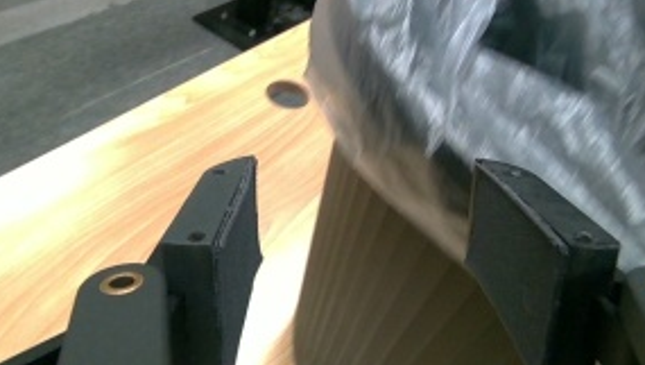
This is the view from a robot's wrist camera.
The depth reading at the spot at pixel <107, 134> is 45.7cm.
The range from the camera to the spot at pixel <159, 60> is 157.0cm.
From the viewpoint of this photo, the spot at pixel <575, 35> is 25.9cm away.
